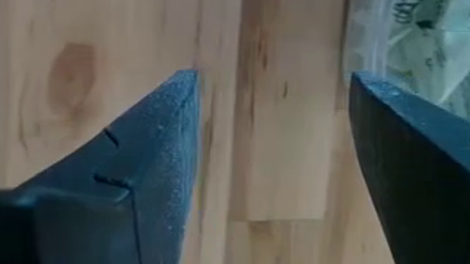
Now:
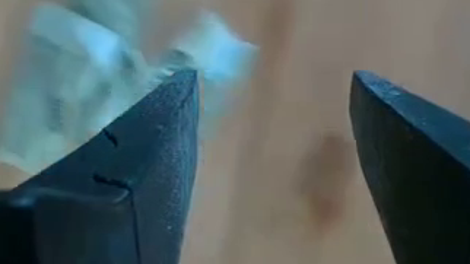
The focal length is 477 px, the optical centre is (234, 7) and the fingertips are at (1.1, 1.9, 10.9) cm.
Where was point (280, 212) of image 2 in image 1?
[37, 122]
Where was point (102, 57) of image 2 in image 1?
out of view
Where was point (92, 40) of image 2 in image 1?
out of view
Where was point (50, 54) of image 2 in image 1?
out of view
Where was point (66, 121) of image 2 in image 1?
out of view
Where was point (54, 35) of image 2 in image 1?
out of view
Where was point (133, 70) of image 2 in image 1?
out of view
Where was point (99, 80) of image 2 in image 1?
out of view
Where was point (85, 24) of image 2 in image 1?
out of view
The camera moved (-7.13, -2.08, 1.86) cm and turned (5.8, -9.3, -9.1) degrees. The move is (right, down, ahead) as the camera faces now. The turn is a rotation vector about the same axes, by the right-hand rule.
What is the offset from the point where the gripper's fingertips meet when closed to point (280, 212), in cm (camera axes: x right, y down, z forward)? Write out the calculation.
Match in image 1: (37, 122)
Lens distortion: small
With the camera's turn undone = (37, 122) rotated by (-5.8, 9.3, 9.1) degrees = (100, 140)
Parallax in x = 100 - 280 = -180 px
Pixels from centre = 100 - 234 = -134 px
Depth = (focal length * move right - pixels from centre * move ahead) / parallax = (477 * (-7.13) - (-134) * 1.86) / (-180) = (-3401.01 - (-249.24)) / (-180) = -3151.77 / (-180) = 17.5 cm
Right of the camera = (x - centre x) * depth / focal length = (280 - 234) * 17.5 / 477 = 1.7 cm
Down from the camera = (y - centre y) * depth / focal length = (212 - 7) * 17.5 / 477 = 7.5 cm
Offset = (right, down, depth) - fingertips = (1.7, 7.5, 17.5) - (1.1, 1.9, 10.9) = (0.6, 5.6, 6.6) cm
Between the fingers? no
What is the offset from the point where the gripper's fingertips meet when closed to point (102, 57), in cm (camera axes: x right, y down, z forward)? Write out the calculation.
Match in image 1: out of view, so can't triangulate
Depth: about 16.1 cm
Right of the camera = (x - centre x) * depth / focal length = (102 - 234) * 16.1 / 477 = -4.5 cm
Down from the camera = (y - centre y) * depth / focal length = (57 - 7) * 16.1 / 477 = 1.7 cm
Offset = (right, down, depth) - fingertips = (-4.5, 1.7, 16.1) - (1.1, 1.9, 10.9) = (-5.6, -0.2, 5.2) cm
Between the fingers? no
